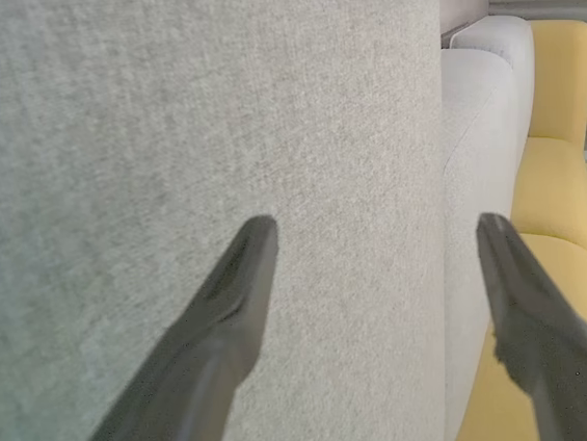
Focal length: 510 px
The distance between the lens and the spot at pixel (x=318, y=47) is 16.2 centimeters.
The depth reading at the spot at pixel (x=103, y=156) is 10.2 centimeters.
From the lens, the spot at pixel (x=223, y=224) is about 13.3 centimeters away.
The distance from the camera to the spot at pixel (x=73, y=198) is 9.8 centimeters.
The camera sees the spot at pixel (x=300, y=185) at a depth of 16.2 centimeters.
